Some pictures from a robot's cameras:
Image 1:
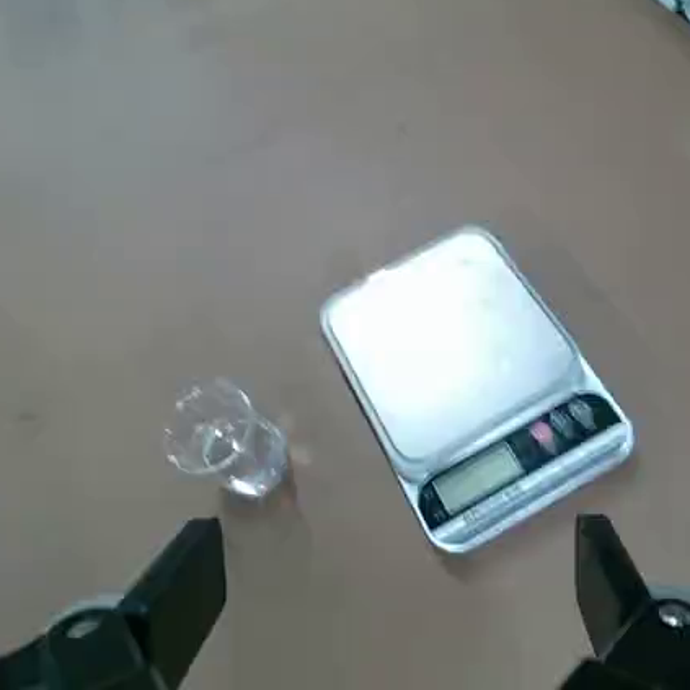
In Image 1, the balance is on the right.
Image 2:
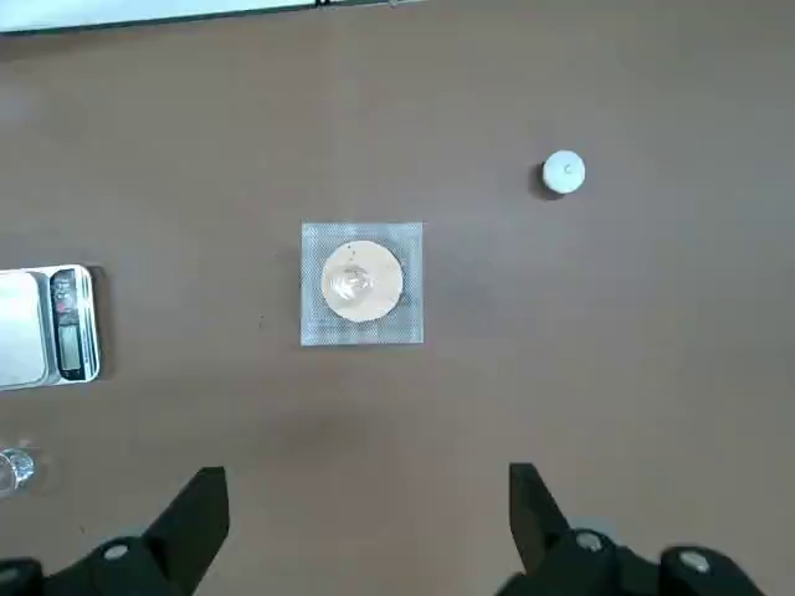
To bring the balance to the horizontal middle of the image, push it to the right.
